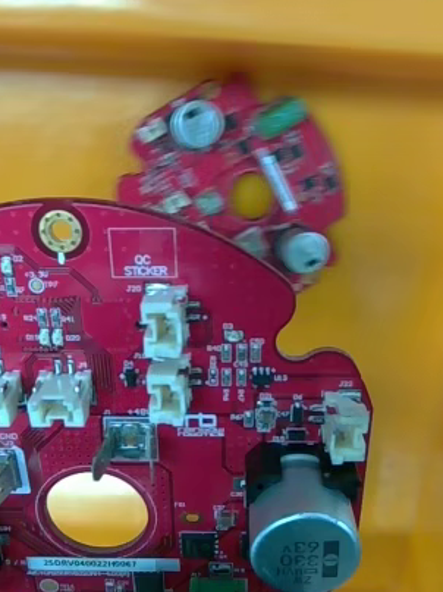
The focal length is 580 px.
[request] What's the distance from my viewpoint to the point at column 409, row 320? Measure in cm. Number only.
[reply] 26.1
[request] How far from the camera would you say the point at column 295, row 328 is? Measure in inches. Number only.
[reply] 10.2
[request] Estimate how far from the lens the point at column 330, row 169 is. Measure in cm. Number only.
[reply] 23.4
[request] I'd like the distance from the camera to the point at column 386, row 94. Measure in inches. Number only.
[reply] 9.0
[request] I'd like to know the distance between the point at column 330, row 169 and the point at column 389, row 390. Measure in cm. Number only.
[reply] 10.9
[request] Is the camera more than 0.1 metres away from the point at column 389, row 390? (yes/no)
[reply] yes
